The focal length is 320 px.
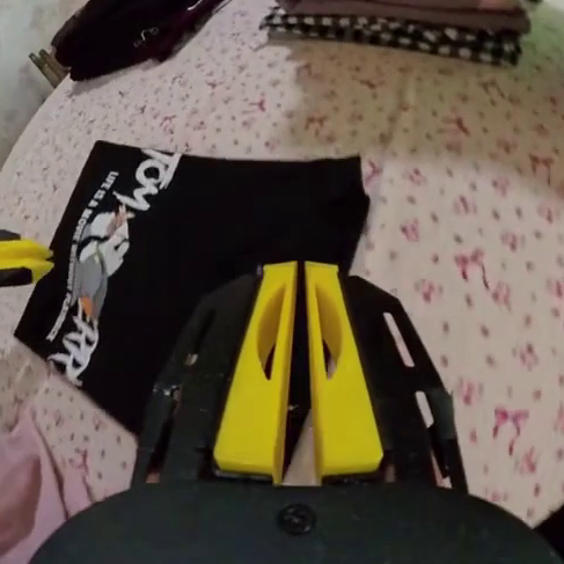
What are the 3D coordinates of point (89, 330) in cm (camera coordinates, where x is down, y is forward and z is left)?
(5.6, 32.6, 21.7)

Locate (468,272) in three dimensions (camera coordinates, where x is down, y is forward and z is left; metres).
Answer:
(-0.006, 0.234, -0.150)

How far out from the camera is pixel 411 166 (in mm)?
283

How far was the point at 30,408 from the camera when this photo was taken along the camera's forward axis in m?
0.330

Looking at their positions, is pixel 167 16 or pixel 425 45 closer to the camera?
pixel 425 45

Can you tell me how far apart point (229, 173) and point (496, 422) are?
0.341 m

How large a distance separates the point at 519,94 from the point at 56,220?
674mm

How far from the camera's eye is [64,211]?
442mm

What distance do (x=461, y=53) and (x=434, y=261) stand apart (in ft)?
0.964

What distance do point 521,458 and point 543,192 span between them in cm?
22.7

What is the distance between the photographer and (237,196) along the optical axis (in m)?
0.325

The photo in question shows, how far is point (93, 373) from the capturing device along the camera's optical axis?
30.4 cm

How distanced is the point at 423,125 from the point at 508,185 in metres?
0.110

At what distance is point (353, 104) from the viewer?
0.335 metres

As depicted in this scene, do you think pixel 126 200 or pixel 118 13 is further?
pixel 118 13

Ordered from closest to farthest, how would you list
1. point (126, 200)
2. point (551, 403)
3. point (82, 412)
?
point (551, 403)
point (82, 412)
point (126, 200)

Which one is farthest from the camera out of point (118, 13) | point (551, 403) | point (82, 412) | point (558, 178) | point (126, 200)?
point (118, 13)

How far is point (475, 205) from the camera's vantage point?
25.0 cm

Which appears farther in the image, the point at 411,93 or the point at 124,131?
the point at 124,131

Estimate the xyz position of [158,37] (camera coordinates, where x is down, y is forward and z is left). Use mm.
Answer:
(-480, 503, 251)

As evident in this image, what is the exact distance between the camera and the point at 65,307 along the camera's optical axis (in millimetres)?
347

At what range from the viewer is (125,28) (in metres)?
0.493

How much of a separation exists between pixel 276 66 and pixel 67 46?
57.4 centimetres
